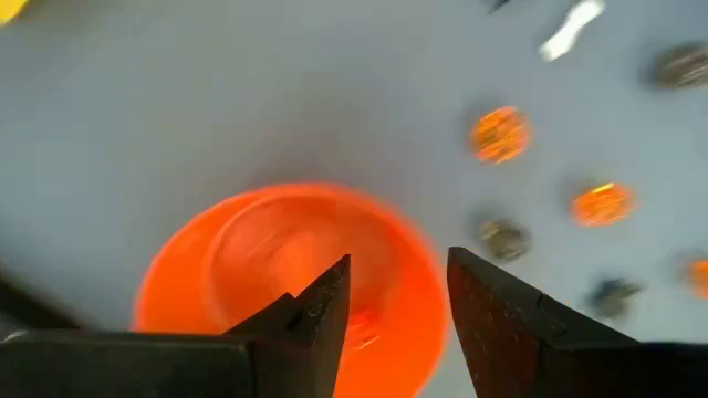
**Question:** point [97, 261] further than 120 millimetres from cam
**Answer:** yep

**Question:** From where the camera sits, does point [145, 224] lie nearer than point [553, 247]?
**Answer:** yep

**Question:** What's the camera's distance to point [318, 39] (millimeters)? Digits only.
**Answer:** 146

**Question:** distance camera point [444, 64]
(Unit: millimeters) Digits only.
**Answer:** 156

**Question:** Guess how far point [83, 39] is from the lens. (Unit: millimeters) Digits only.
**Answer:** 135

**Question:** What distance separates point [487, 127] from the camera (millimeters)? Digits only.
**Answer:** 164

